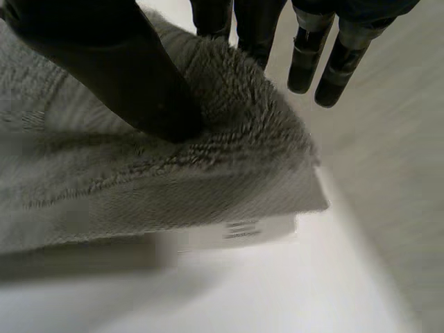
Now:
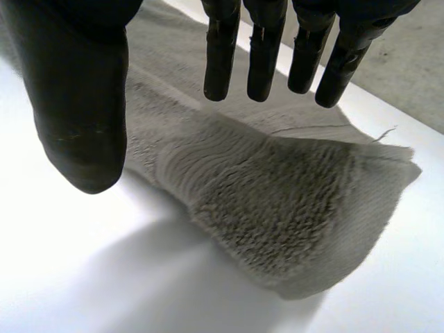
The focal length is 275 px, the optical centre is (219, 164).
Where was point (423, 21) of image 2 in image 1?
[383, 132]
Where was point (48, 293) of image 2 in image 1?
out of view
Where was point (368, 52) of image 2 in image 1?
[330, 133]
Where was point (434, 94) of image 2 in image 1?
[365, 201]
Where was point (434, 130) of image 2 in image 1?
[351, 233]
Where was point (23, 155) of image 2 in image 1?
out of view
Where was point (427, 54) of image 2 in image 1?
[375, 163]
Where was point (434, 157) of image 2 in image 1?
[332, 264]
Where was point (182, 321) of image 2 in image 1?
out of view
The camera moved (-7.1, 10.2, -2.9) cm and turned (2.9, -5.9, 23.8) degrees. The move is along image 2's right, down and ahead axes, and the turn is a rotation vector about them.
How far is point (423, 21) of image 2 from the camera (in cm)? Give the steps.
Same point in image 1: (383, 132)
Lens distortion: small
With the camera's turn undone = (383, 132) rotated by (-2.9, 5.9, -23.8) degrees = (395, 71)
Parallax in y = 71 - 21 = 50 px
Pixels from centre = 71 - 164 = -93 px
Depth = (focal length × move down - pixels from centre × move ahead) / parallax = (275 × 10.2 - (-93) × (-2.9)) / 50 = (2805 - 269.7) / 50 = 2535.3 / 50 = 50.7 cm
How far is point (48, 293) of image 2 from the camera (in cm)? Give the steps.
Same point in image 1: out of view, so can't triangulate
Depth ≈ 21.0 cm
